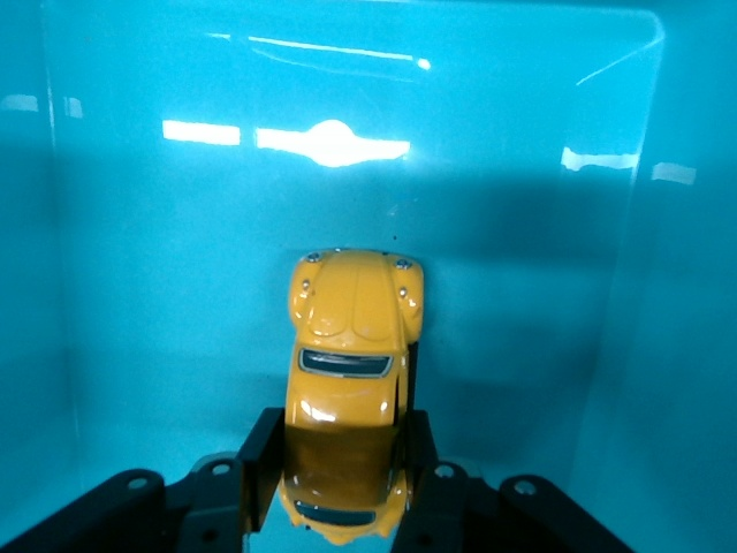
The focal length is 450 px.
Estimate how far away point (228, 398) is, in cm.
19.1
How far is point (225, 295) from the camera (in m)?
0.180
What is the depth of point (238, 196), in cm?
17.1
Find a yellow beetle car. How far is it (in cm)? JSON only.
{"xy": [354, 298], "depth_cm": 14.7}
